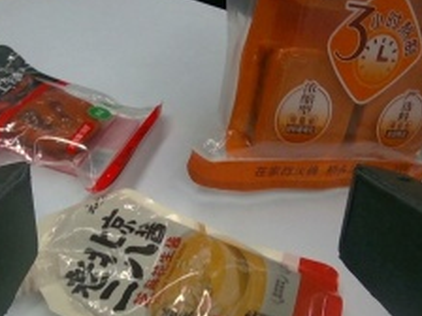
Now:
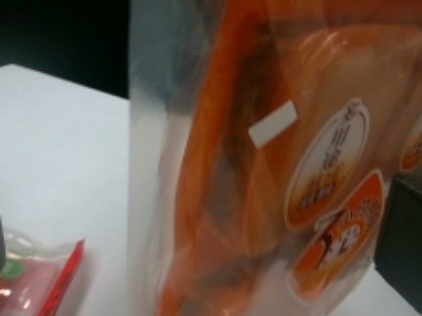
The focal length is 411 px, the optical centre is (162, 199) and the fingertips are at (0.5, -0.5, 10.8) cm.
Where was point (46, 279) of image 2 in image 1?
[128, 130]
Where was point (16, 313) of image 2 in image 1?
[104, 150]
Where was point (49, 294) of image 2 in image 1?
[132, 138]
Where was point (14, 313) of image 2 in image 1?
[102, 149]
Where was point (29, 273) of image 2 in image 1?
[114, 124]
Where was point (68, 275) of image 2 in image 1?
[147, 127]
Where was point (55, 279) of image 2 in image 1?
[136, 129]
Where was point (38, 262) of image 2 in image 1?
[123, 118]
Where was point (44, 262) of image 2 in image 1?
[127, 119]
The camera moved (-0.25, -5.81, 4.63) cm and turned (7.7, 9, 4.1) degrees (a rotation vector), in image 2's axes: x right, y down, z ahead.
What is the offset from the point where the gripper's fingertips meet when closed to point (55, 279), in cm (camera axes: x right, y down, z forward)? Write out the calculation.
Match in image 1: (136, 129)
Lens distortion: small
Without the rotation = (136, 129) rotated by (-7.7, -9, -4.1) degrees = (68, 188)
Shift in y = 188 − 279 = -91 px
Pixels from centre = 188 − 199 = -11 px
Depth = (focal length × move down − pixels from centre × move ahead) / shift = (411 × (-5.81) − (-11) × 4.63) / (-91) = (-2387.91 − (-50.93)) / (-91) = -2336.98 / (-91) = 25.7 cm
Right of the camera = (x − centre x) × depth / focal length = (55 − 162) × 25.7 / 411 = -6.7 cm
Down from the camera = (y − centre y) × depth / focal length = (279 − 199) × 25.7 / 411 = 5.0 cm
Offset = (right, down, depth) − fingertips = (-6.7, 5.0, 25.7) − (0.5, -0.5, 10.8) = (-7.2, 5.5, 14.9) cm
Would the fingertips close on that exact spot? no
